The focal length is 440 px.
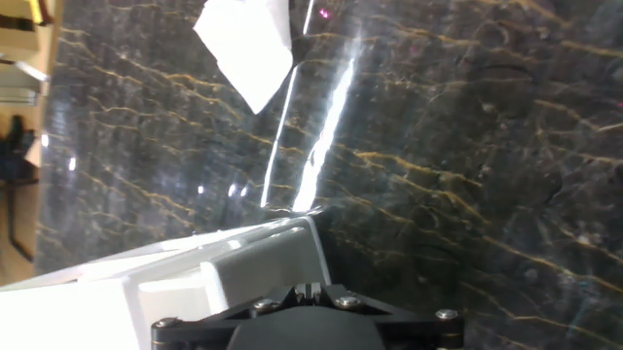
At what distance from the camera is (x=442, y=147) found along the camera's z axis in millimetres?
340

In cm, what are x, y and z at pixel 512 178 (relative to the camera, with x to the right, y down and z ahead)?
(14.1, 0.5, 31.5)

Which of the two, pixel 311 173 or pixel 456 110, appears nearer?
pixel 456 110

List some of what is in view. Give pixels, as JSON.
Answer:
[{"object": "white drawer", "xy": [203, 277]}]

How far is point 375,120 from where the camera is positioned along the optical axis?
1.207 feet

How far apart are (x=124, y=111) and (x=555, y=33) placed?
47.0 centimetres

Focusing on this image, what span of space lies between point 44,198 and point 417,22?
61.2cm

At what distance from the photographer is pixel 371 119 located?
0.370 meters

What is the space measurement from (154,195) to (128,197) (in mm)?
51

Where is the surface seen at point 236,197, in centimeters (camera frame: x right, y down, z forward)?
(-8.2, 2.8, 46.1)

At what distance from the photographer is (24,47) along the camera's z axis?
4.902ft

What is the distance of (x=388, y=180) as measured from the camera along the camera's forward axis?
1.203ft

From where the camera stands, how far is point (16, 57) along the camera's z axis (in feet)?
5.041

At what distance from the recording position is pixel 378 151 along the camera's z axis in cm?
37.0

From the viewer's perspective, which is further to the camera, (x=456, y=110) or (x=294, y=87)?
(x=294, y=87)

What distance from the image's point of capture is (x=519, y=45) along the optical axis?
30.6cm

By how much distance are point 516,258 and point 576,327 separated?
58 millimetres
